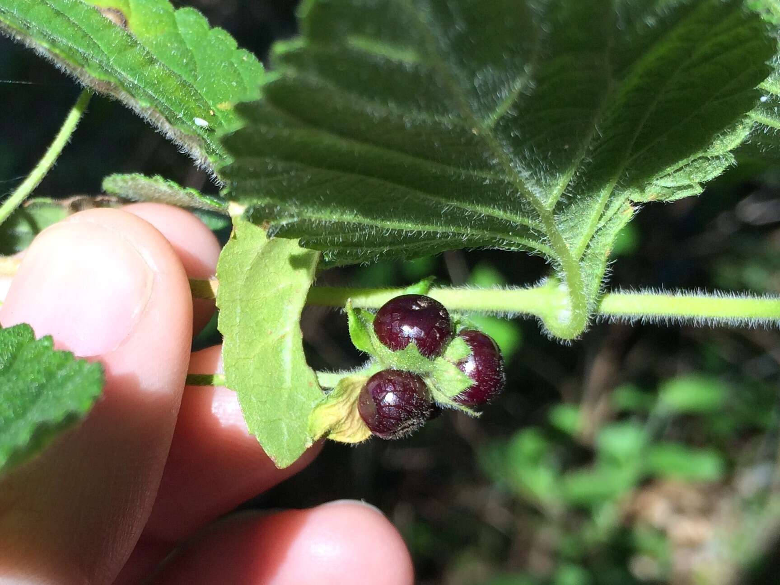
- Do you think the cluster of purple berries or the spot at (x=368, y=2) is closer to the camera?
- the spot at (x=368, y=2)
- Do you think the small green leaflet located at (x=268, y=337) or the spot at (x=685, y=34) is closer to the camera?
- the spot at (x=685, y=34)
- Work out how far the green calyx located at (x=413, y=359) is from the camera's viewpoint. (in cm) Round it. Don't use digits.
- nine centimetres
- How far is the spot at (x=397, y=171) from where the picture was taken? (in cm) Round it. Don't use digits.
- eight centimetres
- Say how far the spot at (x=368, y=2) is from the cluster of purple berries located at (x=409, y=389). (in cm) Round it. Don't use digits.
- four centimetres
